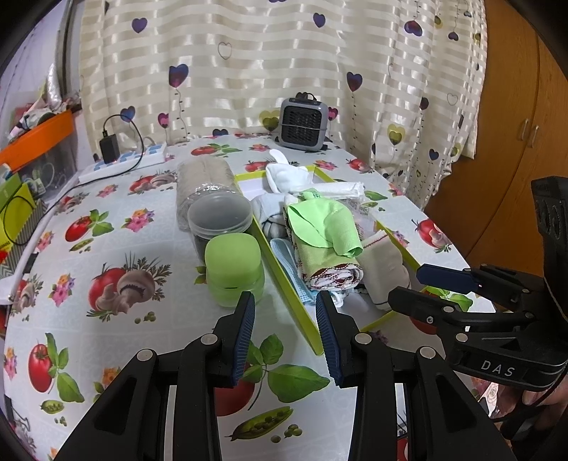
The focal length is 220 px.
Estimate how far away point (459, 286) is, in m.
0.136
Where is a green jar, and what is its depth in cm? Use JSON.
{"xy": [233, 260], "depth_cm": 17.4}
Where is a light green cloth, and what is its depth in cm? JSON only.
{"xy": [320, 221], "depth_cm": 20.3}
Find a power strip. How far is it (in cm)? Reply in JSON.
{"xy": [154, 156], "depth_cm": 42.0}
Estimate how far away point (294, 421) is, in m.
0.131
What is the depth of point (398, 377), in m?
0.061
